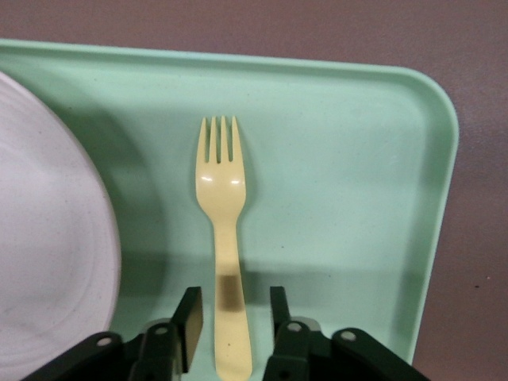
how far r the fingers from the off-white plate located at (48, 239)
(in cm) 11.8 centimeters away.
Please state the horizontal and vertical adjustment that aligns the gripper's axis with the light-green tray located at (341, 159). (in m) The alignment correction needed for the light-green tray located at (341, 159) in the end effector's frame is 0.057 meters right and 0.077 meters up.
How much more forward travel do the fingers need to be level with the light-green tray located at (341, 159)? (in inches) The light-green tray located at (341, 159): 0.4 inches.
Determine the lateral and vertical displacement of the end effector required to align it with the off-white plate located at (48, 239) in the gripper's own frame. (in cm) To center the off-white plate located at (48, 239) on the tool axis, the gripper moves 11.3 centimeters left and 2.9 centimeters up.
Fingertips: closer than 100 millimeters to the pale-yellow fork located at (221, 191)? yep
